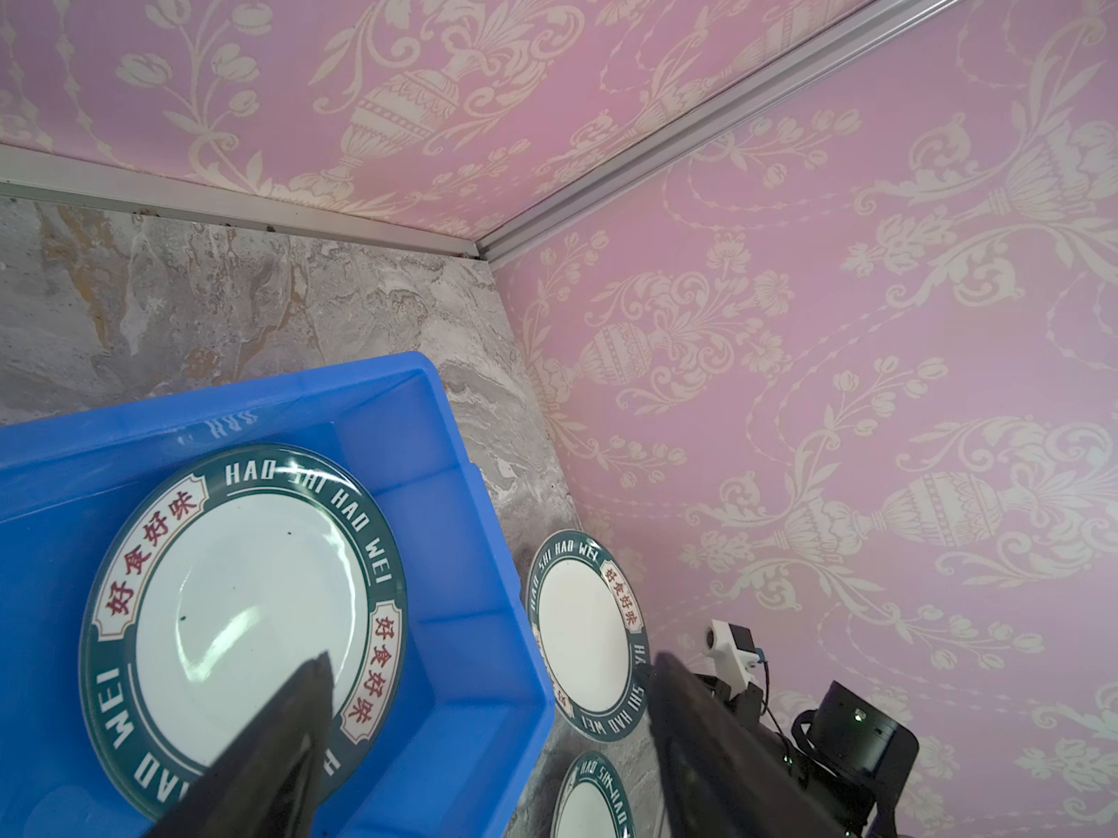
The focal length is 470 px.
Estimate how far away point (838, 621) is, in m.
0.588
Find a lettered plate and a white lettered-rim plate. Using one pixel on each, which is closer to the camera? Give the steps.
Lettered plate: pixel (252, 574), depth ≈ 25.8 cm
White lettered-rim plate: pixel (583, 807), depth ≈ 46.1 cm
Compare the depths: 25.8 < 46.1
Closer to the camera: lettered plate
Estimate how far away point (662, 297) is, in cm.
61.6
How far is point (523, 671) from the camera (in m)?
0.308
